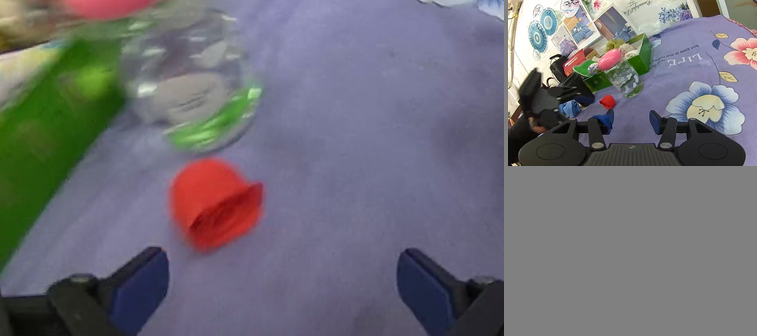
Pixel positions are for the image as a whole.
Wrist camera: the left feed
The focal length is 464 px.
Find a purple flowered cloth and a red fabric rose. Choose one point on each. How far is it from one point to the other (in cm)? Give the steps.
Purple flowered cloth: pixel (463, 134), depth ≈ 22.3 cm
Red fabric rose: pixel (216, 204), depth ≈ 20.4 cm
Offset in the image plane ≈ 12.5 cm
Depth offset = 22.3 - 20.4 = 1.9 cm
Total distance = √(offset in the image plane² + depth offset²) = √(12.5² + 1.9²) = 12.6 cm
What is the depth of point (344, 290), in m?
0.19
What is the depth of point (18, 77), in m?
0.21
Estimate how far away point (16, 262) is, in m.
0.24
